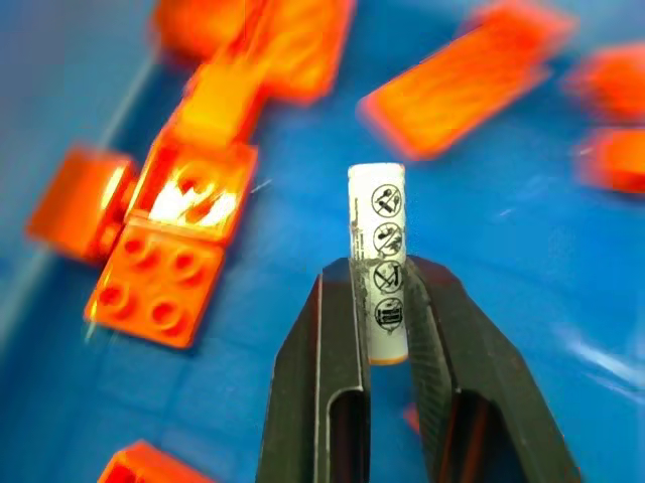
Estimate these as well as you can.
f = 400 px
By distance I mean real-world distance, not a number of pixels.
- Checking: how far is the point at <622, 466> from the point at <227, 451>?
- 125 millimeters
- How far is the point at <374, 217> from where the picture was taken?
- 98 millimeters
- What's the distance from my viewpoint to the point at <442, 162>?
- 147 millimeters
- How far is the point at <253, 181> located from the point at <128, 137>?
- 44 millimeters
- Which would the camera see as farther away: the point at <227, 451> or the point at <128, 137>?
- the point at <128, 137>
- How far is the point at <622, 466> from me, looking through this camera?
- 126 millimeters
